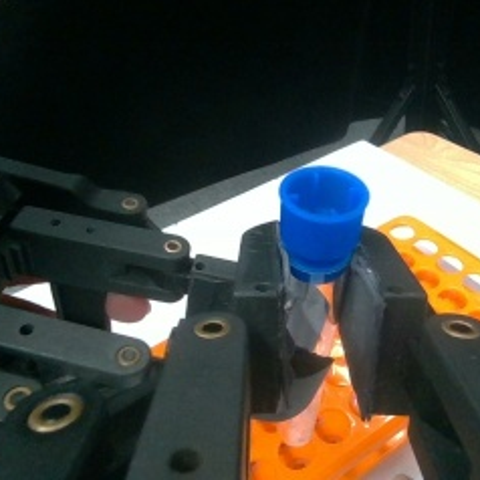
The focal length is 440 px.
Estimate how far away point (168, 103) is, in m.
1.016
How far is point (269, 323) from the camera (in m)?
0.073
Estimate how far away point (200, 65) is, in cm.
102.1
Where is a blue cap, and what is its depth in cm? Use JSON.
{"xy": [323, 192], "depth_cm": 7.2}
